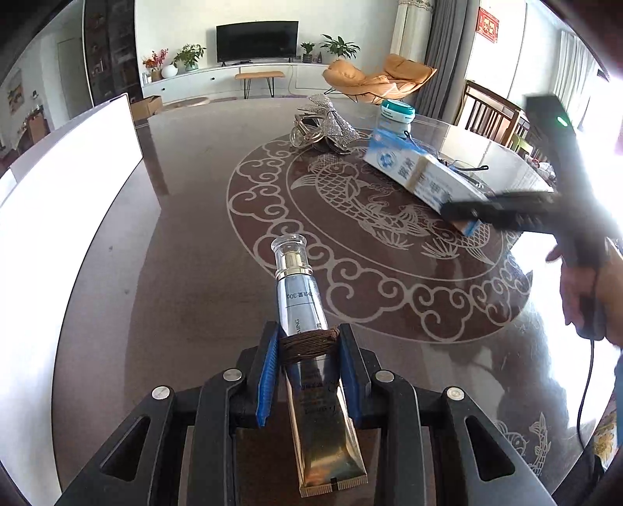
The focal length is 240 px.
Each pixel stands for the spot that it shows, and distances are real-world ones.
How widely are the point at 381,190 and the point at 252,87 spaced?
104.82 inches

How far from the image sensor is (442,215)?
0.679 feet

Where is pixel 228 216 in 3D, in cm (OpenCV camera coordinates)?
(-6.5, -4.6, 19.3)

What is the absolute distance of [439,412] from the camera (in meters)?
0.062

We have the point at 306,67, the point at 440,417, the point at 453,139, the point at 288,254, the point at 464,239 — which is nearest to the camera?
the point at 440,417

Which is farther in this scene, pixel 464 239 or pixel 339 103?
pixel 339 103

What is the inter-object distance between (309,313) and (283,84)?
9.302ft

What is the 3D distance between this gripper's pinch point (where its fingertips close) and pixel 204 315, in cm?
6.4

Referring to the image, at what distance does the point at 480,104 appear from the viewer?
142.3 centimetres

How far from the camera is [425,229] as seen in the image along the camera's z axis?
202 mm

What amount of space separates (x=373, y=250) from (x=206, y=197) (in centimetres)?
15.9

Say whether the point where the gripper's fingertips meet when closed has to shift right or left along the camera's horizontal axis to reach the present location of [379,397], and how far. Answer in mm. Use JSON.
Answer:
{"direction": "right", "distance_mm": 26}

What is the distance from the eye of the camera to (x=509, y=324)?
0.485 feet

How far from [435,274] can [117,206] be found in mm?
323

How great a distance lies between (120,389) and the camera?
10.3cm

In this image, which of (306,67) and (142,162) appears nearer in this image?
(142,162)

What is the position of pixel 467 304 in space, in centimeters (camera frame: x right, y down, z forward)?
(12.8, 2.7, 15.7)

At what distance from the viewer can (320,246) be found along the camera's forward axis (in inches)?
7.06

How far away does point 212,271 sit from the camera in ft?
0.525

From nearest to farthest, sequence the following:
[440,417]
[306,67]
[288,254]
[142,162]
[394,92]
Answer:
[440,417] < [288,254] < [142,162] < [394,92] < [306,67]

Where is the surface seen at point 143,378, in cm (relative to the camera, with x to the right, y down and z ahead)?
(-9.8, 6.6, 11.1)

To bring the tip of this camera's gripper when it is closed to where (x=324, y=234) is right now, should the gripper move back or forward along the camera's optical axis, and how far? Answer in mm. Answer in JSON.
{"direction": "forward", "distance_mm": 56}

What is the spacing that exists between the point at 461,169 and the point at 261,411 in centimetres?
40.8

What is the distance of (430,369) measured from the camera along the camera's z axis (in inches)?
5.05

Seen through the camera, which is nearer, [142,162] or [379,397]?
[379,397]

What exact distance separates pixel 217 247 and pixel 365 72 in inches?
120.13

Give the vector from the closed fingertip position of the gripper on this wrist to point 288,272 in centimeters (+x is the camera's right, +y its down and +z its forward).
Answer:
(-0.9, -3.4, 0.2)
